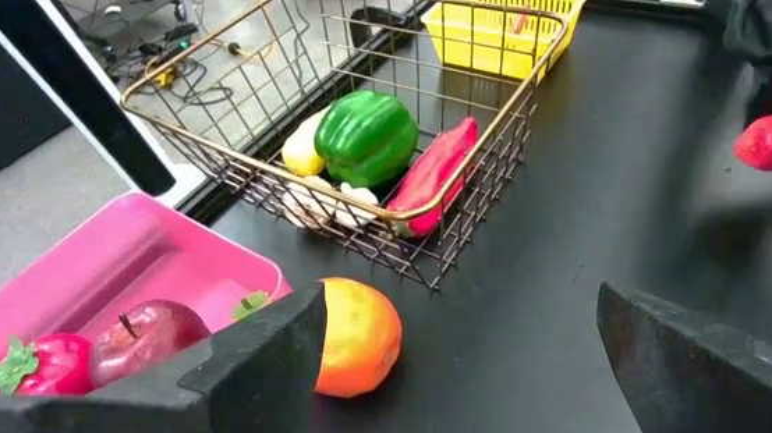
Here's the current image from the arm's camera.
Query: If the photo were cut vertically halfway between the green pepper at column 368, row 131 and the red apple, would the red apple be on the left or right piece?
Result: left
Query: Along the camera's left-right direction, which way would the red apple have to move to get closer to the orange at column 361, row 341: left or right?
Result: right
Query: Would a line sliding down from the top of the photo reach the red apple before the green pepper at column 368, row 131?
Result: no
